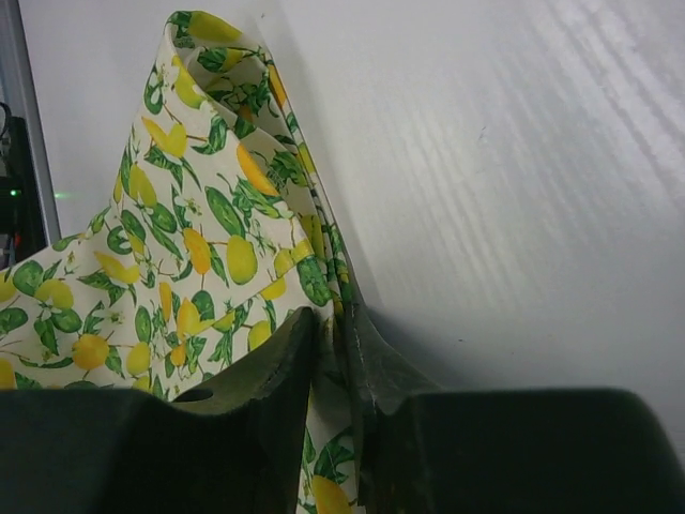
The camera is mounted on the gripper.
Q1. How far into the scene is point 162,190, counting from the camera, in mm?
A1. 199 millimeters

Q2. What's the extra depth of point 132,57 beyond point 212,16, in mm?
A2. 77 millimeters

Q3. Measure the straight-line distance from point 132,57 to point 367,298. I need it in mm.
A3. 209 millimeters

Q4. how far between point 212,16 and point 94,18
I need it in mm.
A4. 165 millimeters

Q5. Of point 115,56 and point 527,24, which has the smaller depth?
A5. point 527,24

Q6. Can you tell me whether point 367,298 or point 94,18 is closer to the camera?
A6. point 367,298

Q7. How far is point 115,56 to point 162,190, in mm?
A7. 119 millimeters

